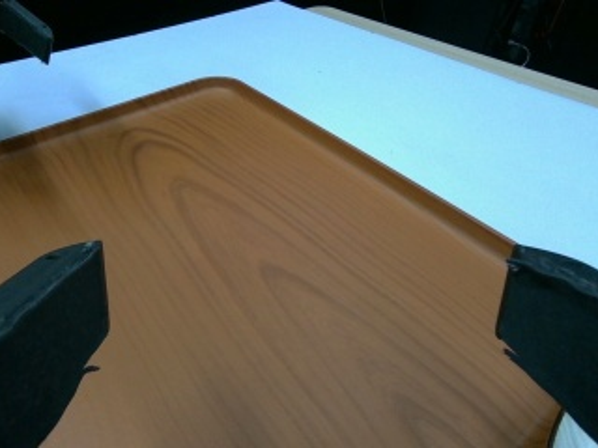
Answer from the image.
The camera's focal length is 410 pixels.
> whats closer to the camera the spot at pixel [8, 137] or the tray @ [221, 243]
tray @ [221, 243]
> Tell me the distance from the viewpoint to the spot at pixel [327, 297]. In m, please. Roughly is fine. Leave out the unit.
0.22
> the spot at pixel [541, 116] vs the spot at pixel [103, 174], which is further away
spot at pixel [541, 116]
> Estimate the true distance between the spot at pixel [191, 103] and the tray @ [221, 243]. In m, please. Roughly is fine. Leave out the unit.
0.19
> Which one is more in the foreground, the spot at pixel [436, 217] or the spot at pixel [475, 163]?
spot at pixel [436, 217]
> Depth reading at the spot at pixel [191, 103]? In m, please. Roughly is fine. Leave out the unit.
0.38
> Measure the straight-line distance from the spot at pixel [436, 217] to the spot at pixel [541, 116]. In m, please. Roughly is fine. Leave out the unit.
0.19
